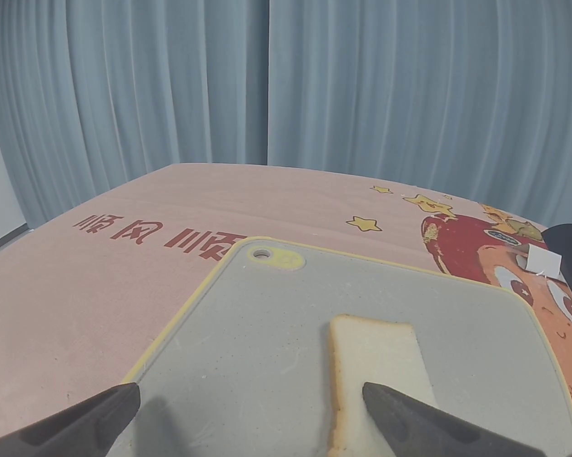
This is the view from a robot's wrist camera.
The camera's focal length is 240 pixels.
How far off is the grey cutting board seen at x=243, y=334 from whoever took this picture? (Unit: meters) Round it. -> ~0.11m
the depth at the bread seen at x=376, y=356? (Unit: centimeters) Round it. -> ~10cm
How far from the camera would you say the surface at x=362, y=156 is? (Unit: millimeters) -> ~907mm
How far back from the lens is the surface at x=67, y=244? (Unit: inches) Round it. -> ~8in
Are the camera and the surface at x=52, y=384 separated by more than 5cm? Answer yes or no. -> Yes
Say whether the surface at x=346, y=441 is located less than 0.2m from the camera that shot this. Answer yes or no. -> Yes
